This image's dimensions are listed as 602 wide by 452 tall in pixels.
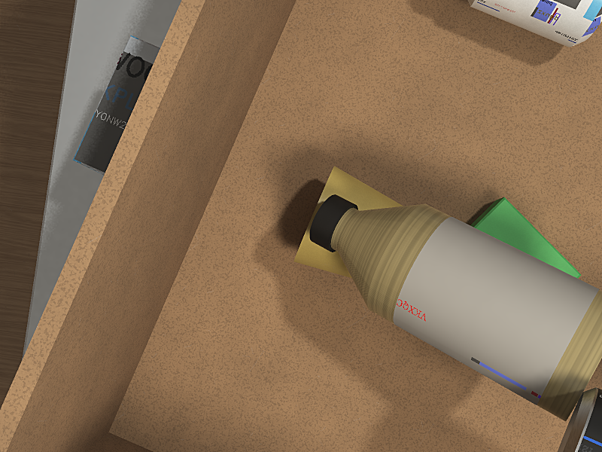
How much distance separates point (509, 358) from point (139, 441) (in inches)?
10.28

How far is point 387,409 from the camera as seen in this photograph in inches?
19.84

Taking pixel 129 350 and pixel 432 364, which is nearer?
pixel 129 350

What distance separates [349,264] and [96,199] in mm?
159

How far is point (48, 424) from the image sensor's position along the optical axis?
336 mm

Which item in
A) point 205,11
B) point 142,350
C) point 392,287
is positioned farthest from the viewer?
point 142,350

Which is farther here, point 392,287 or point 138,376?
point 138,376

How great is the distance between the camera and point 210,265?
1.674 feet

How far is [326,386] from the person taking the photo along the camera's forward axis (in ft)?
1.657

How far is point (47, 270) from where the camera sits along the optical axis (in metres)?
0.513

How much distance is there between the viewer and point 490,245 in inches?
15.06

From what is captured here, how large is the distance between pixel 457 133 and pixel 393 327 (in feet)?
0.449

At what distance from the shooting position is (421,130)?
0.515 m

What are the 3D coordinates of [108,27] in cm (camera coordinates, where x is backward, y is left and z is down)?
(-52.3, 13.2, -13.6)

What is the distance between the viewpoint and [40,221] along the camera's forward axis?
139.7 cm

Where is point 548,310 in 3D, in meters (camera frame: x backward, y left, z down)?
(-0.357, -0.116, 0.039)

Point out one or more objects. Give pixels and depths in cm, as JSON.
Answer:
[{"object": "bottle", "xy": [471, 297], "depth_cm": 36.8}]

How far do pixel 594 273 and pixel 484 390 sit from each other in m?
0.106
